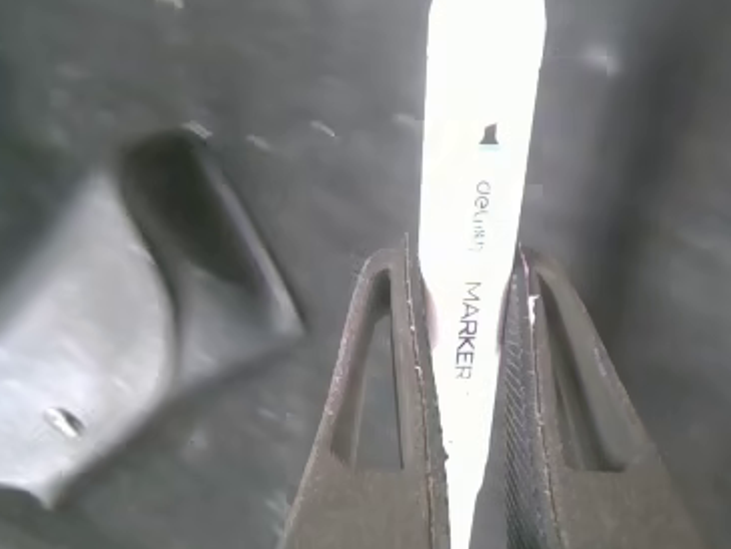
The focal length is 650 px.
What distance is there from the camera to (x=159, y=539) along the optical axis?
0.884 feet

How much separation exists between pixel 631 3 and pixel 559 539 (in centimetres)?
12.1

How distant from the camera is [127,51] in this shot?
202 mm

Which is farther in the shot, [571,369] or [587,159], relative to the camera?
[587,159]

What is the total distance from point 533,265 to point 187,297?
0.115 meters

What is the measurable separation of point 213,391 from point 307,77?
114mm

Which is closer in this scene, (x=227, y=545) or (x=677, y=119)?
(x=677, y=119)

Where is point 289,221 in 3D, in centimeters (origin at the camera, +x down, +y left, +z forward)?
(-1.6, 2.2, 19.8)

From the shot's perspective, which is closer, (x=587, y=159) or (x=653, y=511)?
(x=653, y=511)

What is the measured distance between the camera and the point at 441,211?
4.21 inches

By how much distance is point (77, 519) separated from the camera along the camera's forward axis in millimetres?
286

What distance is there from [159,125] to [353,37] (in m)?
0.071

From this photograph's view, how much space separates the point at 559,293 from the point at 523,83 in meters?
0.033

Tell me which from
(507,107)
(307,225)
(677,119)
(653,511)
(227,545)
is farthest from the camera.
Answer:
(227,545)

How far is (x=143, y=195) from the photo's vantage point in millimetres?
180

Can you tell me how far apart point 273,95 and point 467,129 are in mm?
100

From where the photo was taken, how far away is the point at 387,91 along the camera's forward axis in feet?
0.568

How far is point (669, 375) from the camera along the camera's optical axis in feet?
0.542

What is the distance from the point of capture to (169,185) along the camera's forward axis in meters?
0.187

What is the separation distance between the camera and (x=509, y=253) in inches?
4.26

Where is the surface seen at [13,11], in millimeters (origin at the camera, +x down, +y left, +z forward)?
(-83, 110, 214)

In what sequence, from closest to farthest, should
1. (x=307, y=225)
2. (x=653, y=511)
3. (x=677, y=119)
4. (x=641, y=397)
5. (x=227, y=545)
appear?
(x=653, y=511), (x=677, y=119), (x=641, y=397), (x=307, y=225), (x=227, y=545)

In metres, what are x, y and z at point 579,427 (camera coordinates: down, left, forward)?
(0.022, -0.030, 0.089)
